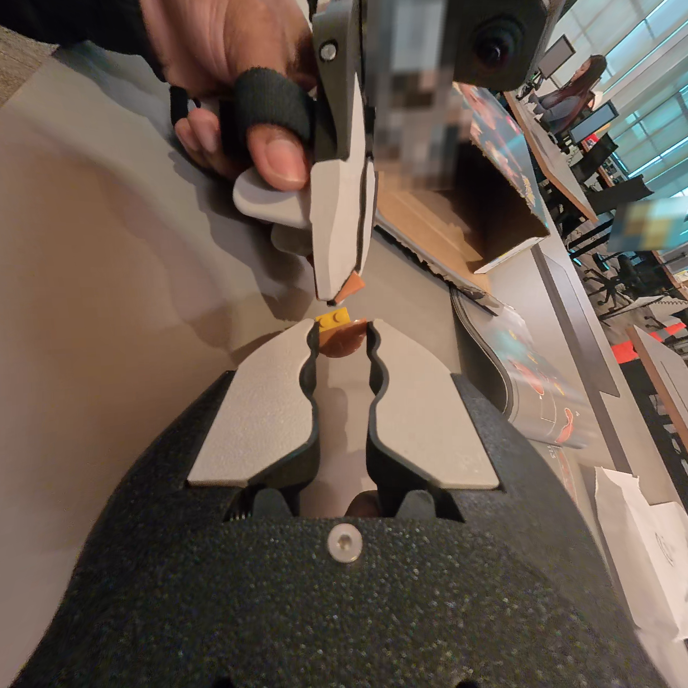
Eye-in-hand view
How far off is the surface at x=470, y=57 from whoever took this picture? Answer: 5.8 in
Estimate the distance between the camera and the surface at x=627, y=429. Answer: 16.1 in
If you stretched a string from the surface at x=80, y=164 straight to the surface at x=470, y=57, how long would it be? Answer: 8.1 in
Which is at a greater distance from the camera, the surface at x=357, y=368 or the surface at x=355, y=3? Answer: the surface at x=357, y=368
Please determine whether the surface at x=13, y=199 is closer to the camera than the surface at x=74, y=555. Answer: no
In this picture, how far from the camera is the surface at x=80, y=164? Answer: 5.7 in
